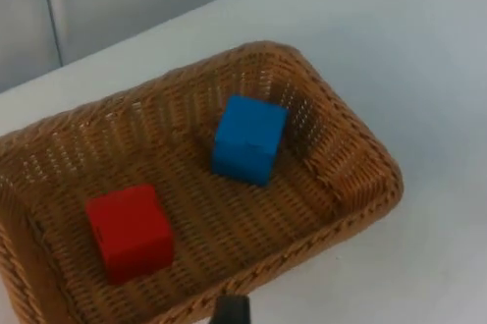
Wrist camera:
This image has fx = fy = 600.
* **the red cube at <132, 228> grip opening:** 2 in
